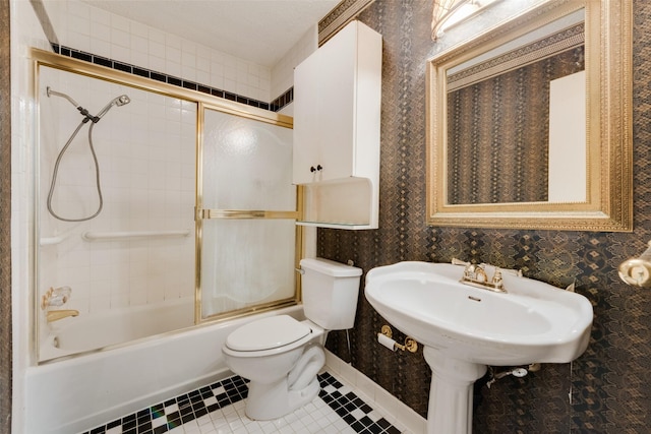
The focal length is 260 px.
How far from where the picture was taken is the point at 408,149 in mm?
1273

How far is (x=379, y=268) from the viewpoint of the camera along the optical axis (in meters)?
1.12

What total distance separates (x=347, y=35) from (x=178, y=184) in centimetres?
165

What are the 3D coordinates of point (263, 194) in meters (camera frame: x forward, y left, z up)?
(1.83, 0.43, 0.16)

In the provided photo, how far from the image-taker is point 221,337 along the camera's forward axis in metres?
1.59

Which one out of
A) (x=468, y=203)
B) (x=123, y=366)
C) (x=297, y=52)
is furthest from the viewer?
(x=297, y=52)

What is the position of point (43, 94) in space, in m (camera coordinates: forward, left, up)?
(1.23, 1.33, 0.58)

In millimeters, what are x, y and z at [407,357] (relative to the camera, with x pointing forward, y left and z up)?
(1271, -398, -682)

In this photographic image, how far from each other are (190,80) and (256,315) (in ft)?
6.11

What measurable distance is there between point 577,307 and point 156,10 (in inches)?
103

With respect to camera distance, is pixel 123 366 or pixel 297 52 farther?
pixel 297 52

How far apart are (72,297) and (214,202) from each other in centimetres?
113

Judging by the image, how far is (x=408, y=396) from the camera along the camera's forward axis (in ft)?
4.16

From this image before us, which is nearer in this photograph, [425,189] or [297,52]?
[425,189]

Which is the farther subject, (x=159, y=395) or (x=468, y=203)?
(x=159, y=395)

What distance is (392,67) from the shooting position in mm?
1361

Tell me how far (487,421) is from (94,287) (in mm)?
2367

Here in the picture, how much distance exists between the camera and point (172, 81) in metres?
2.00

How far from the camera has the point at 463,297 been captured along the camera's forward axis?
95cm

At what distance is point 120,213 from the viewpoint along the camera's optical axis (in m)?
1.90

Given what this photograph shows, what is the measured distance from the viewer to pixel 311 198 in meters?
1.89

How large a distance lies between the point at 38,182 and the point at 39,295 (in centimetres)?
51

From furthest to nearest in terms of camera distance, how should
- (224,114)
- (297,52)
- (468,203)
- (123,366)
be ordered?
(297,52) > (224,114) > (123,366) > (468,203)
